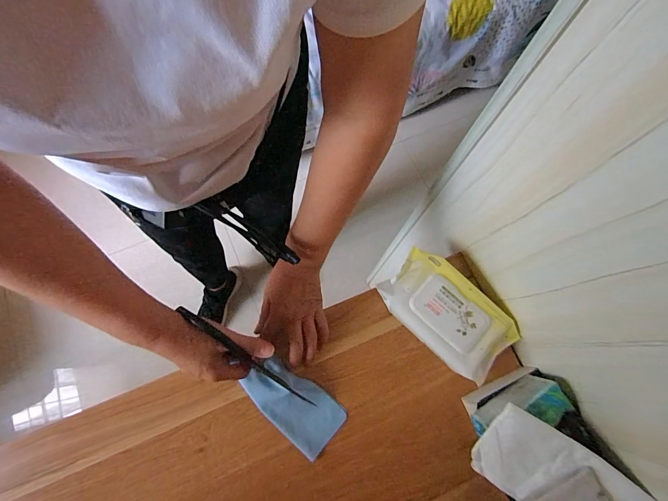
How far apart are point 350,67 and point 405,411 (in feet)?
1.336

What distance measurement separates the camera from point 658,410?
11.77 inches

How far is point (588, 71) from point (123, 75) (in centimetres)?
30.5

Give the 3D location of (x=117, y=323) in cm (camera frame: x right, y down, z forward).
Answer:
(-20.6, 6.9, 32.0)

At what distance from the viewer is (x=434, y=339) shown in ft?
1.406

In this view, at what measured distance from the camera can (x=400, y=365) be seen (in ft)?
1.508

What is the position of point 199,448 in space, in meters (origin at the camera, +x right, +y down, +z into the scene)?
(-0.171, 0.252, 0.429)

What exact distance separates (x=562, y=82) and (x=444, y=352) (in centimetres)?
30.9

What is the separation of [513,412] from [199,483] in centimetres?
38.4

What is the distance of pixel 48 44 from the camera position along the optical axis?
17.0 centimetres

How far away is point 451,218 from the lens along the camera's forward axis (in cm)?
46.8

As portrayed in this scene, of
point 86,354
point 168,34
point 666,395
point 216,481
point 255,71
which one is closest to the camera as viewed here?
point 168,34

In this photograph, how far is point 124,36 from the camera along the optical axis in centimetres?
17.8

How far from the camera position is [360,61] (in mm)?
293

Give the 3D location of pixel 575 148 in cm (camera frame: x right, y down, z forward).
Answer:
(19.0, -8.0, 26.6)

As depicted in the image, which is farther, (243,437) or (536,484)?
(243,437)

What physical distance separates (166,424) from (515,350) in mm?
472

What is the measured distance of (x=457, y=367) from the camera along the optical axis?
1.396 ft

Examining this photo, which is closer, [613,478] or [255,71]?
[255,71]

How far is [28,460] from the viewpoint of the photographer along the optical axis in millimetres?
421

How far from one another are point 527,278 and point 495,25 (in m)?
1.248

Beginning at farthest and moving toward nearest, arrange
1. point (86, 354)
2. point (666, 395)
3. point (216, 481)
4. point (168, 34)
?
point (86, 354) > point (216, 481) > point (666, 395) > point (168, 34)
